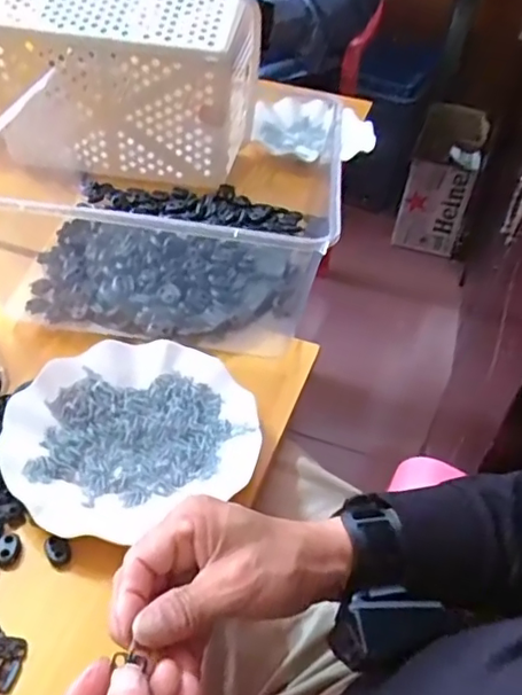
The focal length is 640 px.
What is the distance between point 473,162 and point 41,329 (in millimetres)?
1281

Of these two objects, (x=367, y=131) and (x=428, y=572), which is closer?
(x=428, y=572)

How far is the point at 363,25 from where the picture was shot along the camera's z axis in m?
1.310

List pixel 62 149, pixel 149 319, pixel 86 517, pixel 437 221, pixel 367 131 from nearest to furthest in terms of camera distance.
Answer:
pixel 86 517, pixel 149 319, pixel 62 149, pixel 367 131, pixel 437 221

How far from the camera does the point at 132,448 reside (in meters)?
0.472

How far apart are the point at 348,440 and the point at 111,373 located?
737 millimetres

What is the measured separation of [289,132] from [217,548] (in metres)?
0.708

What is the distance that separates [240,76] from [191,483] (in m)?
0.565

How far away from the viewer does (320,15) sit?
1121 mm

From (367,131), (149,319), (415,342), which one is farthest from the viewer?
(415,342)

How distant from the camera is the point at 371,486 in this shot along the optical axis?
3.729 ft

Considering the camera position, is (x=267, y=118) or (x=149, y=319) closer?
(x=149, y=319)

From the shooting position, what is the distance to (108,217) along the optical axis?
451mm

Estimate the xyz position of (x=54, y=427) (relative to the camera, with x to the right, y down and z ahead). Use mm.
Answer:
(-154, 60, 474)

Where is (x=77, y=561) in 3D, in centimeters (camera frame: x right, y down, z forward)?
(-11.8, 13.8, 40.6)

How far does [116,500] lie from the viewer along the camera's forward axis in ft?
1.446

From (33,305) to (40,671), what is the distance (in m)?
0.310

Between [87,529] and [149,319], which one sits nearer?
[87,529]

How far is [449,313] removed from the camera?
1.439 meters

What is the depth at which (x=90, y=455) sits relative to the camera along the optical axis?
46.1 cm

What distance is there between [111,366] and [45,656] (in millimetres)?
229

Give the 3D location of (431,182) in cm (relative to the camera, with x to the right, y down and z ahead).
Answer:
(41.3, -39.8, 158.3)

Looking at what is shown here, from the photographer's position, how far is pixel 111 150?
2.516 ft
